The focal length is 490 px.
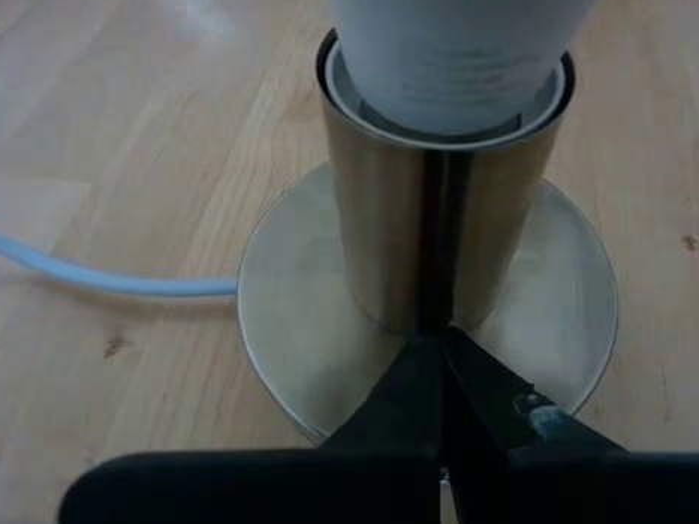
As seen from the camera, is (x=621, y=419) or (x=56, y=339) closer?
(x=621, y=419)

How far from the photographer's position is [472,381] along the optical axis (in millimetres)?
77

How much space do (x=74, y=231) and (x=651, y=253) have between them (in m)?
0.18

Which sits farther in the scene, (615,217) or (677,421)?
(615,217)

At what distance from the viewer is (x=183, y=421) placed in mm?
126

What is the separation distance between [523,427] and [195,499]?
0.141 ft

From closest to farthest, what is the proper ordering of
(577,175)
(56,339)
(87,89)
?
(56,339) → (577,175) → (87,89)

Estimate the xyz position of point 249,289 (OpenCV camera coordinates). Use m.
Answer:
(-0.027, 0.008, 0.135)

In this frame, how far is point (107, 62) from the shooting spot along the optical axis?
21.6 cm

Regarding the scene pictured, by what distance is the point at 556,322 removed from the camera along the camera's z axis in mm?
127

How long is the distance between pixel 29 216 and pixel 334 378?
4.77 inches

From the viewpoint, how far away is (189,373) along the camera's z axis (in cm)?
13.4

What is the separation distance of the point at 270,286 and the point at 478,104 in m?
0.08

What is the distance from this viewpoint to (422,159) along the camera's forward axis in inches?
2.93

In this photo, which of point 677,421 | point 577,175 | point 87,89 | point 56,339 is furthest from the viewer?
point 87,89

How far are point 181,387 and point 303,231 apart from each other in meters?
0.05

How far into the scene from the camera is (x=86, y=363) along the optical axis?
13.7 cm

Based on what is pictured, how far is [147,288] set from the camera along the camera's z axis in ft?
0.47

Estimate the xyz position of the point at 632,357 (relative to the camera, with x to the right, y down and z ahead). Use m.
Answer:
(0.078, 0.026, 0.126)

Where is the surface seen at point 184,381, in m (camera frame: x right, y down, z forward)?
(-0.043, 0.032, 0.132)

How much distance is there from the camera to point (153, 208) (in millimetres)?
167

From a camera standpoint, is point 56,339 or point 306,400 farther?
point 56,339

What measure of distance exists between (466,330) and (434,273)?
0.03 m
